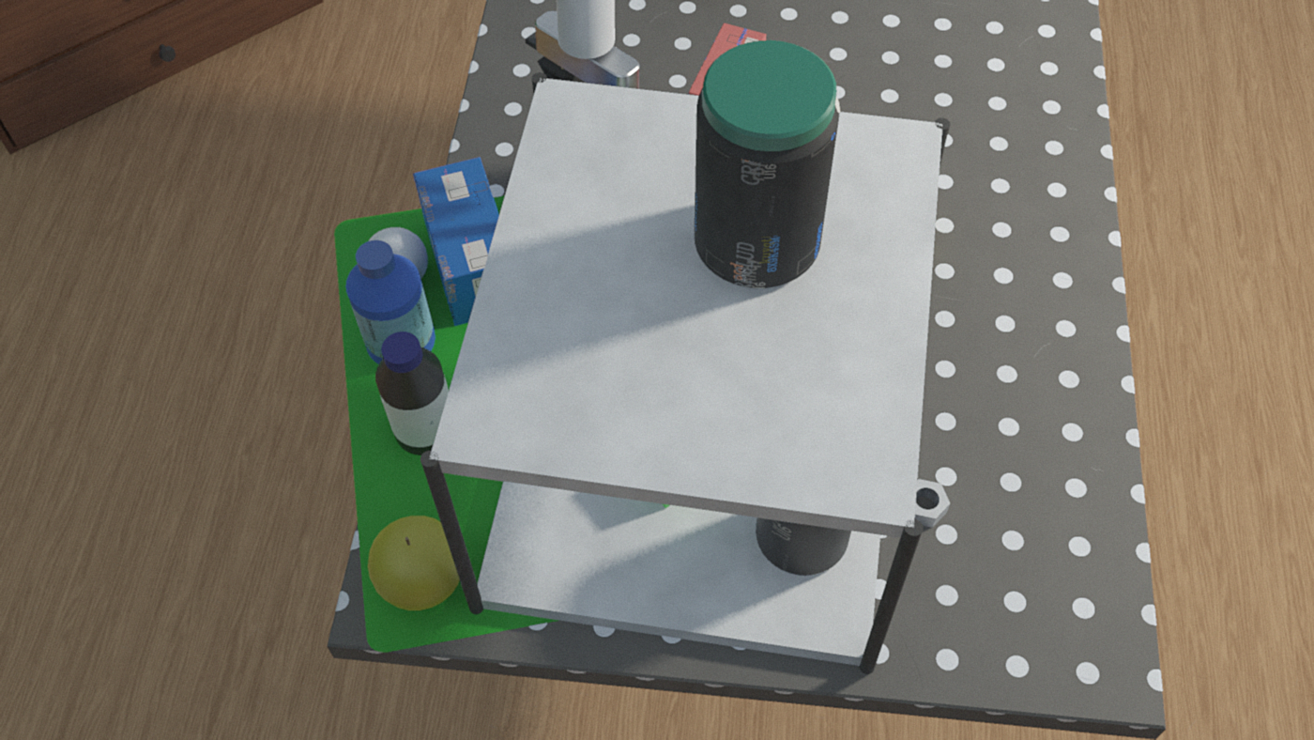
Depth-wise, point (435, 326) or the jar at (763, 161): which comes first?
The jar at (763, 161)
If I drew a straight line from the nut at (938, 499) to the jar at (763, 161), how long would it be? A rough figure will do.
Roughly 16 inches
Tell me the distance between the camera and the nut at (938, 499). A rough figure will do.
Roughly 44 inches
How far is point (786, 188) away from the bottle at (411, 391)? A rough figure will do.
Roughly 15 inches
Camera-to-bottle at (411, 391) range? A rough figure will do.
Roughly 42 inches
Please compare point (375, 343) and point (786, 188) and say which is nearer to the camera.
Point (786, 188)
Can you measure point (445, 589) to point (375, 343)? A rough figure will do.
Roughly 9 inches
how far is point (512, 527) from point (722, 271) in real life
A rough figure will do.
Roughly 12 inches
